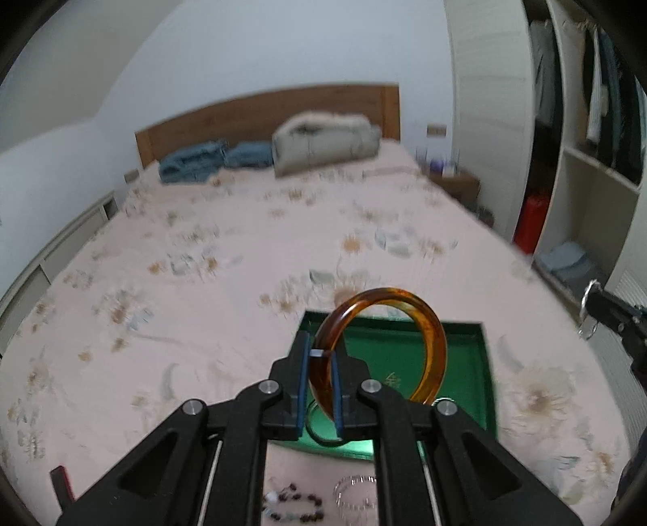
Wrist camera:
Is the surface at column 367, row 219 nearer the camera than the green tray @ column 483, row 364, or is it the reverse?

green tray @ column 483, row 364

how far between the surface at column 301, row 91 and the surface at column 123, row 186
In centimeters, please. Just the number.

160.7

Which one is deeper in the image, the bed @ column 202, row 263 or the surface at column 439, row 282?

bed @ column 202, row 263

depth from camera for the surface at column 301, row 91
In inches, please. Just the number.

49.1

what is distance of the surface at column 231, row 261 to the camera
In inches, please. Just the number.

23.5

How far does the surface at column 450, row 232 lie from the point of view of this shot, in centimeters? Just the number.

63.3

